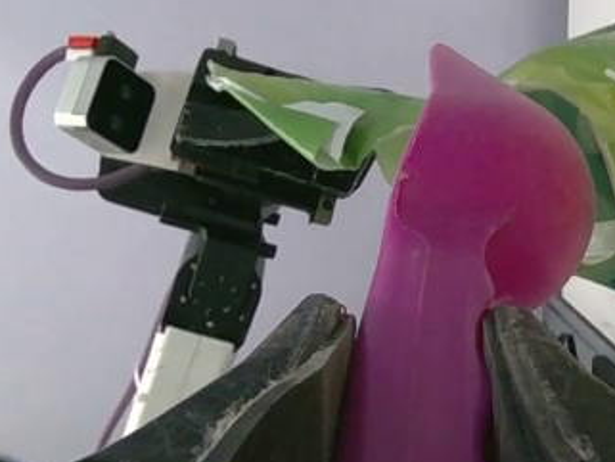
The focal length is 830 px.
(1) What is the distance between the camera and the spot at pixel (4, 158)? Answer in millimeters. Number only.
Solution: 915
(2) Tell me if the spot at pixel (550, 0) is farther away than the spot at pixel (451, 407). (yes/no)
Solution: yes
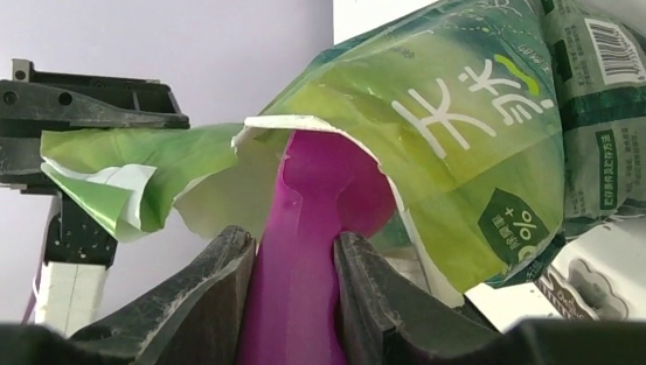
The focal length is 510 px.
(3) What is the distance between the camera and the spot at pixel (21, 285)? Answer in millimeters. Number only.
Solution: 780
(4) Tell me if the spot at pixel (612, 181) is farther away than the spot at pixel (472, 169). (yes/no)
Solution: yes
